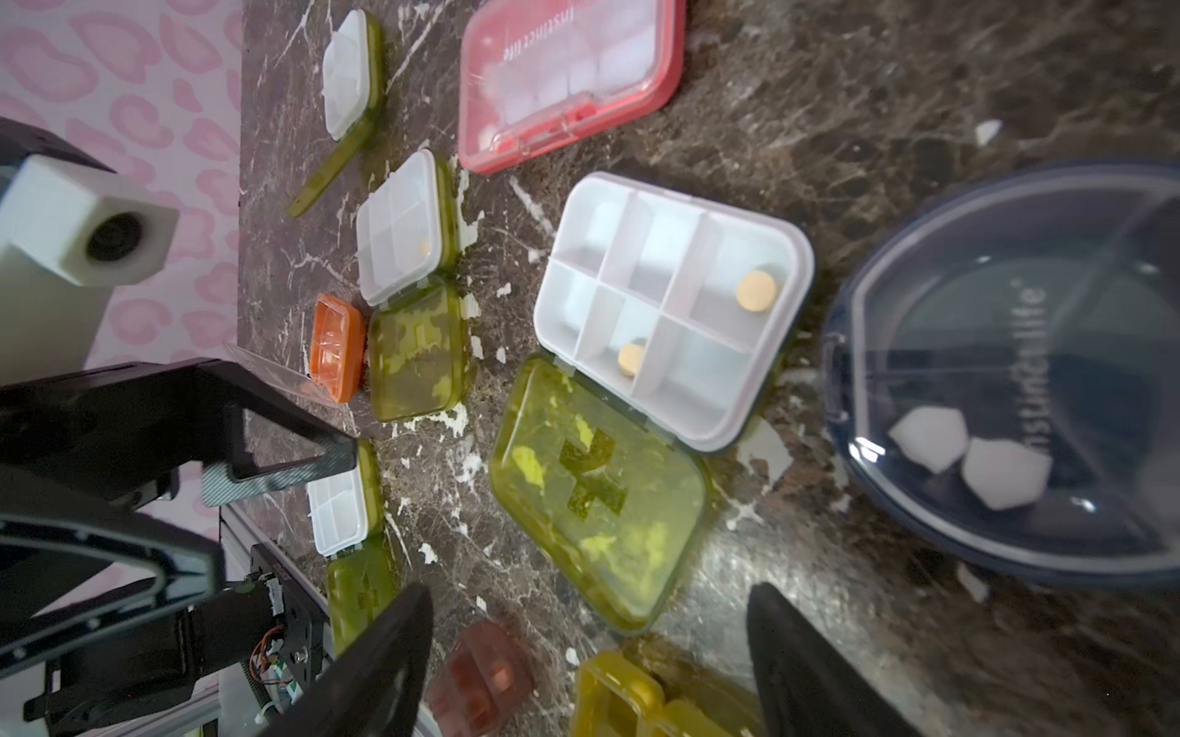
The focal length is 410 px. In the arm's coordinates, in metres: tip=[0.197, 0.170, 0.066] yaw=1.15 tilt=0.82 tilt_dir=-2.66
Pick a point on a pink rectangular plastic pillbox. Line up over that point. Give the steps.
Pink rectangular plastic pillbox: at (567, 67)
Where the gripper would land: (702, 529)
Error right in the picture: about -0.057 m
Error up in the picture: about 0.169 m
Picture right, in the arm's axes = (cos(yaw), sin(yaw)) = (cos(1.15), sin(1.15)) = (0.408, 0.913)
Picture up, in the arm's axes = (-sin(yaw), cos(yaw)) = (-0.913, 0.408)
Move = error right * picture right + error up * picture up = -0.057 * (0.408, 0.913) + 0.169 * (-0.913, 0.408) = (-0.178, 0.017) m
Target = tip + move = (0.197, 0.170) + (-0.178, 0.017) = (0.019, 0.187) m
Length of the move = sqrt((-0.178)^2 + 0.017^2) = 0.179 m
Lined up before moving (within 0.02 m)? 0.179 >= 0.02, so no
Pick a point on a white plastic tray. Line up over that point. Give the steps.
White plastic tray: at (657, 252)
Where the gripper would land: (702, 529)
Error right in the picture: about -0.010 m
Error up in the picture: about 0.088 m
Picture right, in the arm's axes = (cos(yaw), sin(yaw)) = (cos(1.15), sin(1.15)) = (0.408, 0.913)
Picture up, in the arm's axes = (-sin(yaw), cos(yaw)) = (-0.913, 0.408)
Move = error right * picture right + error up * picture up = -0.010 * (0.408, 0.913) + 0.088 * (-0.913, 0.408) = (-0.084, 0.027) m
Target = tip + move = (0.197, 0.170) + (-0.084, 0.027) = (0.113, 0.197) m
Length of the move = sqrt((-0.084)^2 + 0.027^2) = 0.088 m
Lined up before moving (within 0.02 m)? 0.088 >= 0.02, so no
